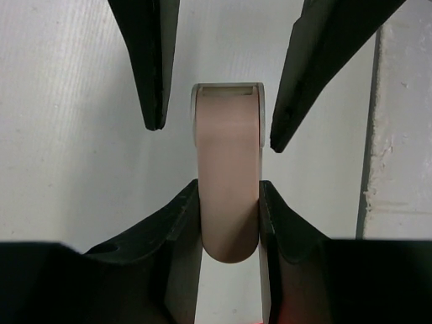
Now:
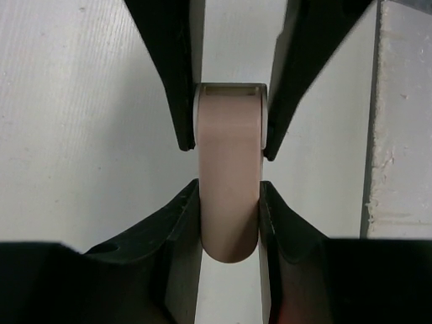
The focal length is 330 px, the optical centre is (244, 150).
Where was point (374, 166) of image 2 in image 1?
[373, 154]
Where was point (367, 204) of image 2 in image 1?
[365, 193]
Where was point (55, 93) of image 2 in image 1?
[48, 72]
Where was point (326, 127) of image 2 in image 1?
[326, 114]
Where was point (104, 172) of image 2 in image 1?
[100, 156]
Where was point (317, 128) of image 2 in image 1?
[317, 115]
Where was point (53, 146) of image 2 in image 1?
[46, 128]
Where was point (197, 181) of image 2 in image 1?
on the gripper
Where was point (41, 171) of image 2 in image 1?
[34, 153]
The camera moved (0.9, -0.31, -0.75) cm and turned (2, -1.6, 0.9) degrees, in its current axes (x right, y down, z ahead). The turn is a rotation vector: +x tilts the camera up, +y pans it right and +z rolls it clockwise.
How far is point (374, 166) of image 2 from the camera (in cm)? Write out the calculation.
In image 1: (373, 154)
Lens distortion: small
Without the rotation = (373, 154) rotated by (-2, 1.6, -0.9) degrees = (384, 164)
Shift in x = 384 - 374 = 10 px
Pixels from centre = 384 - 244 = 140 px
Depth = (focal length * move right - pixels from centre * move ahead) / shift = (330 * 0.9 - 140 * (-0.75)) / 10 = (297 - (-105)) / 10 = 402 / 10 = 40.2 cm
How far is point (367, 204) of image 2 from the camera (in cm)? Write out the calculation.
In image 1: (365, 193)
Lens distortion: small
Without the rotation = (365, 193) rotated by (-2, 1.6, -0.9) degrees = (377, 203)
Shift in x = 377 - 367 = 10 px
Pixels from centre = 377 - 244 = 133 px
Depth = (focal length * move right - pixels from centre * move ahead) / shift = (330 * 0.9 - 133 * (-0.75)) / 10 = (297 - (-99.75)) / 10 = 396.75 / 10 = 39.7 cm
